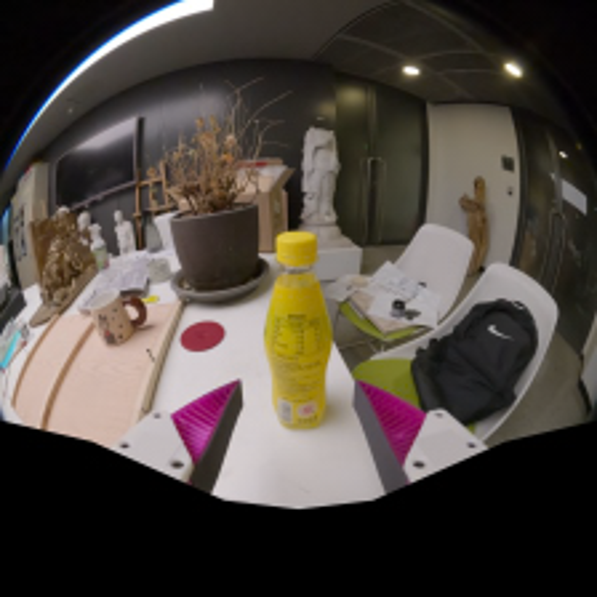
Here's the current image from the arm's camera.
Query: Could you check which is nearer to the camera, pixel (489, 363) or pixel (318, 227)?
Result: Pixel (489, 363)
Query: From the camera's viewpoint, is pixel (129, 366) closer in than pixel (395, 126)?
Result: Yes
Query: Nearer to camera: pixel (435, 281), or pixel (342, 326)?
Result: Pixel (435, 281)
